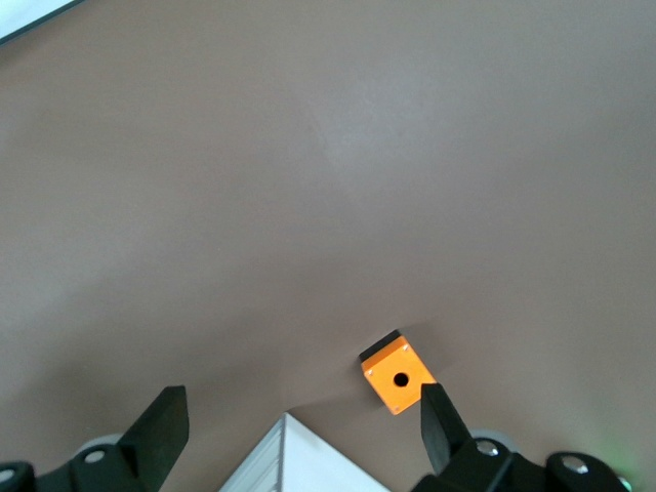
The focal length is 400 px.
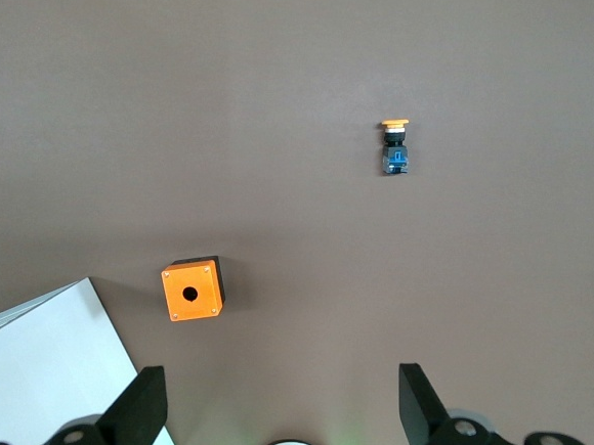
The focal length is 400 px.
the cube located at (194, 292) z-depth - 587 mm
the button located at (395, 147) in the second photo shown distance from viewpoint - 576 mm
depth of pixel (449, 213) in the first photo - 576 mm
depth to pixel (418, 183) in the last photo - 612 mm
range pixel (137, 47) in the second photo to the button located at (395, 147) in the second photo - 404 mm
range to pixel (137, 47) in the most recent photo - 585 mm
